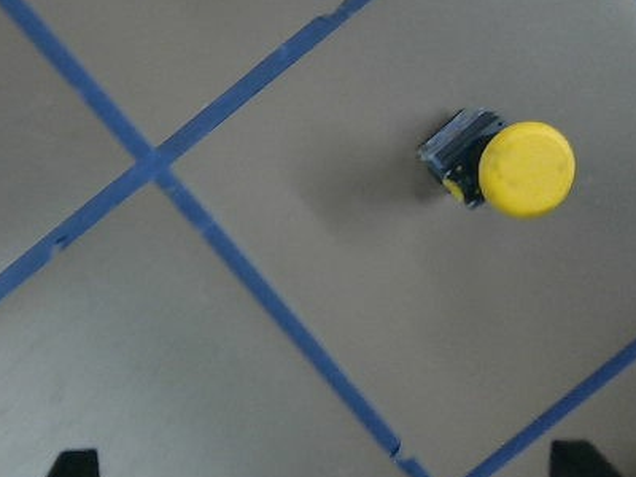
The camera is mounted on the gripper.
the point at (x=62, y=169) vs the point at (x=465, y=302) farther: the point at (x=465, y=302)
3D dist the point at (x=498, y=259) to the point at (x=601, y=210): 5.9 cm
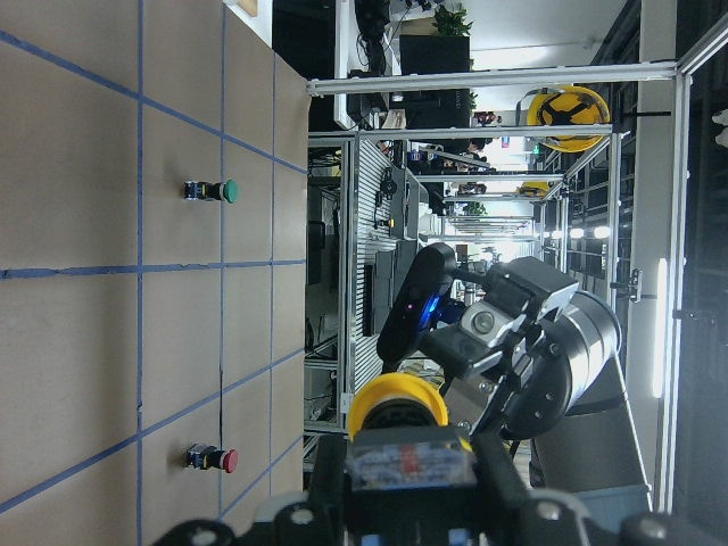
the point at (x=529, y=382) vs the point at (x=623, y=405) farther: the point at (x=623, y=405)
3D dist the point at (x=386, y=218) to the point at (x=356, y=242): 50.9 cm
